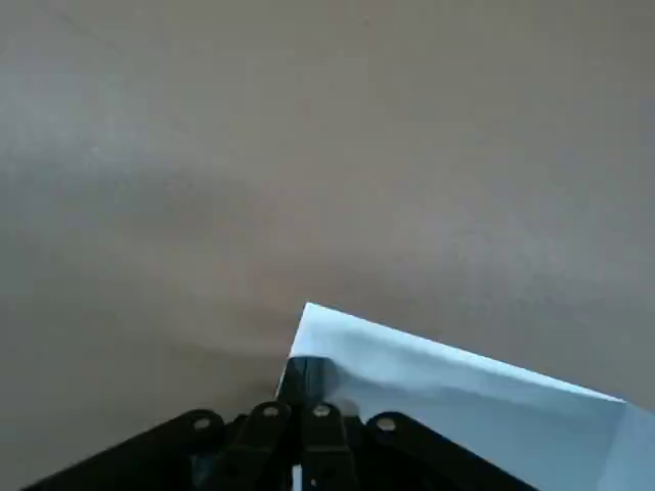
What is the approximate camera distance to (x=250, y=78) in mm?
152

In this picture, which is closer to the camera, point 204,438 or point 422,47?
point 204,438

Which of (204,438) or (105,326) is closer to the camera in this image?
(204,438)

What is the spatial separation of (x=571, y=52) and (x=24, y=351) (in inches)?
9.76

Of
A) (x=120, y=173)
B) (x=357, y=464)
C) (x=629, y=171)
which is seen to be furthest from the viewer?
(x=629, y=171)

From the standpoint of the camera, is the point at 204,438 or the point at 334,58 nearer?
the point at 204,438

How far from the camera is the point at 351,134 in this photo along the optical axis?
157 mm

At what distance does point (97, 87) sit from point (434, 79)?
0.425 feet

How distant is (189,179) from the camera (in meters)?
0.152

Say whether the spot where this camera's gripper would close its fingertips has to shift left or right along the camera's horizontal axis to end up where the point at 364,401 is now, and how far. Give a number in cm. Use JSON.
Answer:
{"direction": "right", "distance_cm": 2.2}

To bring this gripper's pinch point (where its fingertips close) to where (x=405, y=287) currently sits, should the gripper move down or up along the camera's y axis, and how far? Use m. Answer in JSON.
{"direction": "up", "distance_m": 0.036}

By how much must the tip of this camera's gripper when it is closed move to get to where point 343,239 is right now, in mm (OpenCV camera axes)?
(14, -55, 2)

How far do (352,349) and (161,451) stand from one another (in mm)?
82

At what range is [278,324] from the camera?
0.514 ft

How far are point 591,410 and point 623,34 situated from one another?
160 mm

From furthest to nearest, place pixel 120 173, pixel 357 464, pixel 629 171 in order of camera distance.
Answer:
pixel 629 171, pixel 120 173, pixel 357 464

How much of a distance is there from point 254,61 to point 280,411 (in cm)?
12.6

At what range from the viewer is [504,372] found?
0.164 metres

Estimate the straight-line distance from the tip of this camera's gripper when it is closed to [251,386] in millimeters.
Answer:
23

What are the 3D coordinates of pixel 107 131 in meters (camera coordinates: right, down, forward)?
(-0.083, -0.045, 0.148)

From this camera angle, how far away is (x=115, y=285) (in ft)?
0.493

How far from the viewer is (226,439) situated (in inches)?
4.11

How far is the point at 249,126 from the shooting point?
153mm

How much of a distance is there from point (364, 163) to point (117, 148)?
94mm

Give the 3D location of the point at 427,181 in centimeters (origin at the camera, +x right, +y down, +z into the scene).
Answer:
(4.0, -2.8, 16.1)

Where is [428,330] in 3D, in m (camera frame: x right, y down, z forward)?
(0.040, 0.033, 0.162)

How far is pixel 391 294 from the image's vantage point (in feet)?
0.527
